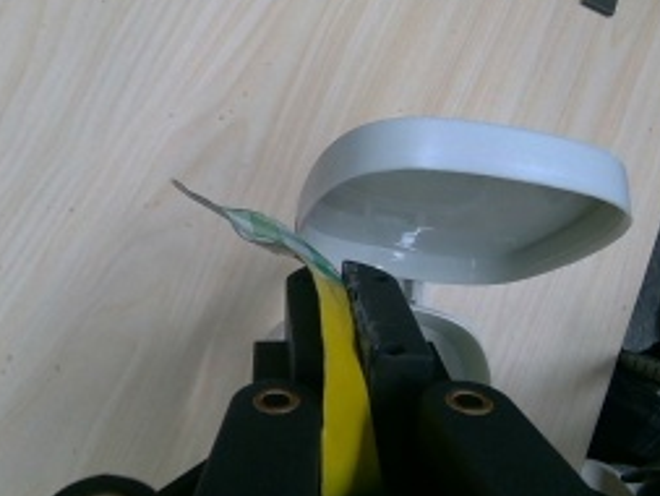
Query: Which of these two is further from the camera: the pale grey bowl at [463, 202], the point at [614, 452]?
Result: point at [614, 452]
Query: Can you tell how far the point at [14, 345] is from the camera in millimeters? No need to be exact. Leave out the unit.
Result: 246
Query: is the camera less than 120 millimeters away from the point at [32, 317]
Yes or no?
Result: No.
Query: Can you tell me whether the point at [390, 204] or the point at [382, 163] is closer to the camera?
Result: point at [382, 163]
